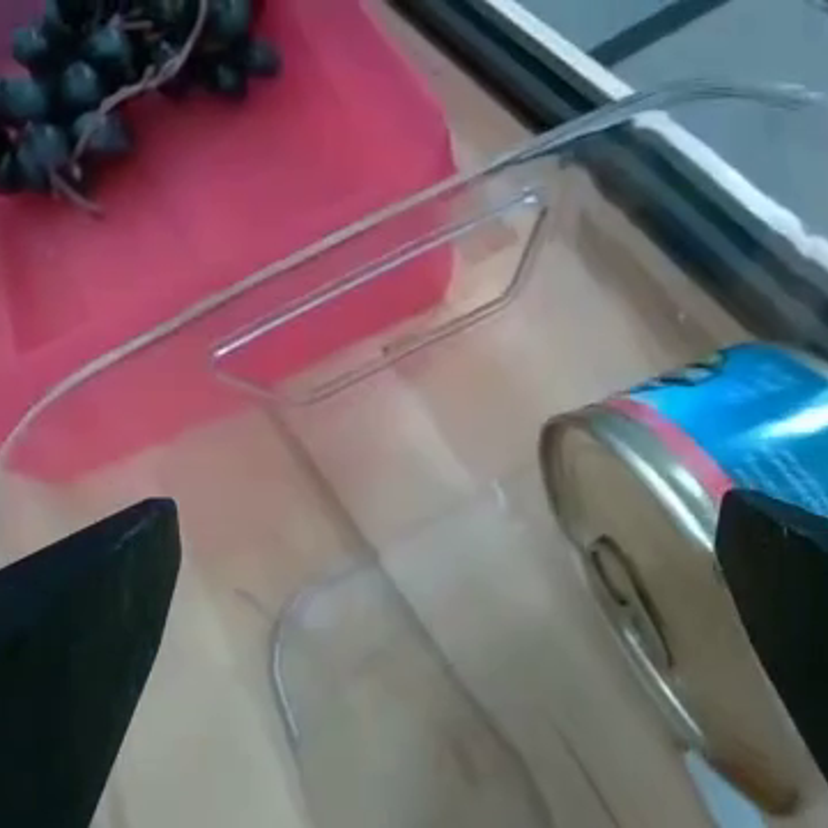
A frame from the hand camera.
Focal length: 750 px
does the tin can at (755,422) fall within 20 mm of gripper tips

no

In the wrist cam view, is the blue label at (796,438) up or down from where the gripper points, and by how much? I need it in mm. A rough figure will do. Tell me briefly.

Move 7 mm up.

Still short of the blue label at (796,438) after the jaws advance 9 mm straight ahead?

yes

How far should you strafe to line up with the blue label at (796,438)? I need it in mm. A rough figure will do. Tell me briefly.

57 mm right, approximately.

